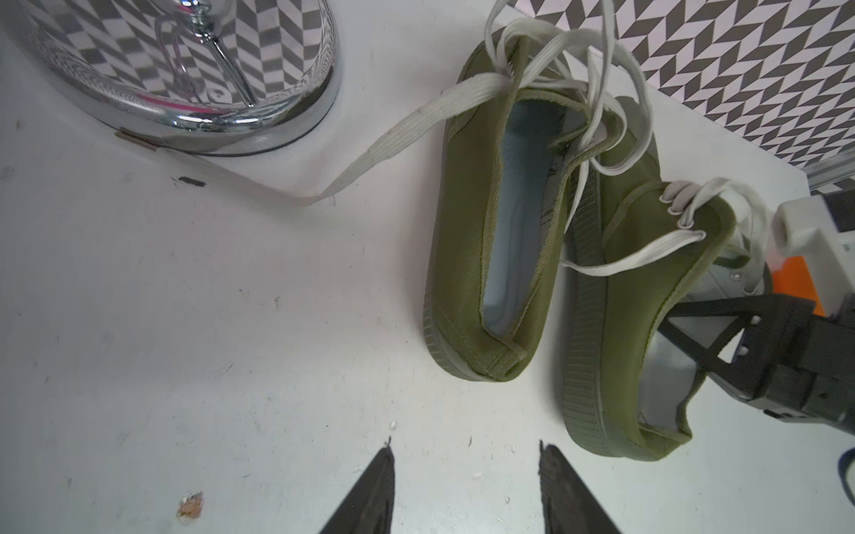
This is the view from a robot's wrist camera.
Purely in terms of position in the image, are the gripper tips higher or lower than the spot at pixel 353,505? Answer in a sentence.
In the image, the gripper tips appear higher than the spot at pixel 353,505.
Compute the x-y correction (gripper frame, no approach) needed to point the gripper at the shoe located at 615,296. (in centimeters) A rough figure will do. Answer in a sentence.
In the gripper's frame, pointing the fingers straight at the shoe located at 615,296 calls for a shift of 13 cm to the right and 2 cm down.
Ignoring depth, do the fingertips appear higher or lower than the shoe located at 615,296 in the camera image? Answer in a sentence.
In the camera image, the fingertips appear lower than the shoe located at 615,296.
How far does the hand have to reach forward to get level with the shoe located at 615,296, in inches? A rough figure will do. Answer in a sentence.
The fingertips would draw even with the shoe located at 615,296 after a forward move of 5 in.
